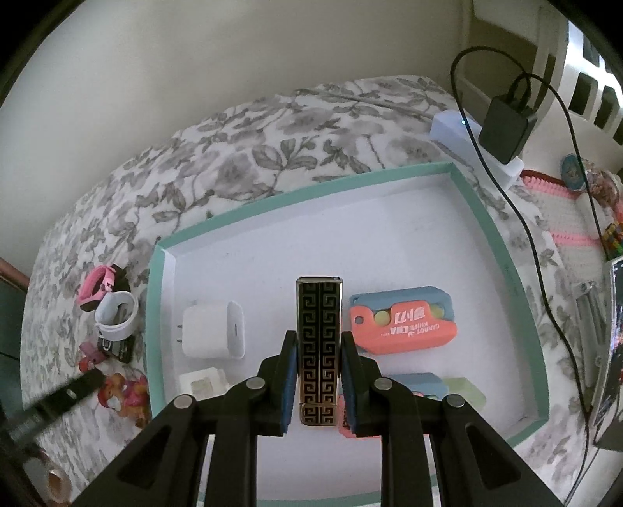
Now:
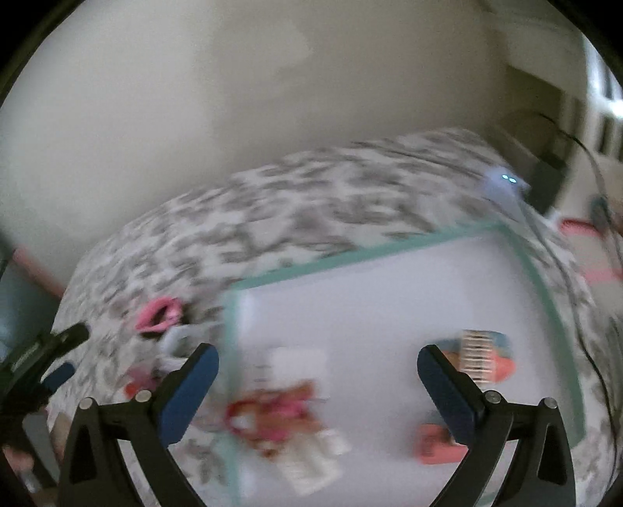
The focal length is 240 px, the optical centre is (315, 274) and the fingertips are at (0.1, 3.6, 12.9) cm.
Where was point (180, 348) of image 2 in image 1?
[116, 315]
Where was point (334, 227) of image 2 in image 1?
[260, 174]
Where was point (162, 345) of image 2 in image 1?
[95, 314]
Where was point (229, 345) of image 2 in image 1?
[151, 306]
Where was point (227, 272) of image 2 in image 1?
[158, 232]
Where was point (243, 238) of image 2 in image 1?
[174, 196]
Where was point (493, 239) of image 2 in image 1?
[437, 182]
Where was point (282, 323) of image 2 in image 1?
[200, 279]
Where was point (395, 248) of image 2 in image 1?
[319, 191]
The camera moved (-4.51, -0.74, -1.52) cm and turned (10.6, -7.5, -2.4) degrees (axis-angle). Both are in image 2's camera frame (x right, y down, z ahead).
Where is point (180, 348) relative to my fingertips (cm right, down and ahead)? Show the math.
Same point in image 1: (116, 315)
Lens distortion: too large to triangulate
Depth by eye ≈ 23.6 cm
Right of the camera ≈ -15.6 cm
Down from the camera ≈ 8.5 cm
From the fingertips = (right, down, depth) - fingertips = (-15.6, 8.5, 23.6) - (0.1, 3.6, 12.9) = (-15.7, 4.9, 10.7) cm
Between the fingers? no
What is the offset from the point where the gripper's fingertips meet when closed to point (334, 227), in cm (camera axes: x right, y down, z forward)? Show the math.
Same point in image 1: (260, 174)
Lens distortion: too large to triangulate
Depth by eye ≈ 27.4 cm
Right of the camera = (x - centre x) · depth / focal length = (334 - 315) · 27.4 / 240 = 2.2 cm
Down from the camera = (y - centre y) · depth / focal length = (227 - 274) · 27.4 / 240 = -5.4 cm
From the fingertips = (right, down, depth) - fingertips = (2.2, -5.4, 27.4) - (0.1, 3.6, 12.9) = (2.1, -9.0, 14.5) cm
Between the fingers? no
